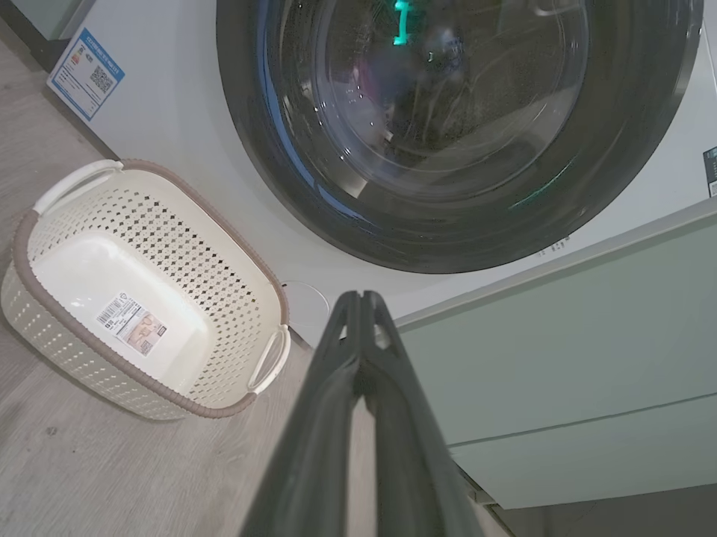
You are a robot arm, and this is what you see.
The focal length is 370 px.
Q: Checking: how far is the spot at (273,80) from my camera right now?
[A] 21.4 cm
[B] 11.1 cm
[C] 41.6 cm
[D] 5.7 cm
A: C
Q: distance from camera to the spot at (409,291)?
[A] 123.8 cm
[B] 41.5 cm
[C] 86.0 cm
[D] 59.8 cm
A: D
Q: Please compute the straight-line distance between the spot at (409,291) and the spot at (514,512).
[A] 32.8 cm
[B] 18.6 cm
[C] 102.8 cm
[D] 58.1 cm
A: C
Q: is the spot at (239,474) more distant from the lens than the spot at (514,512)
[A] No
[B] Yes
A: A
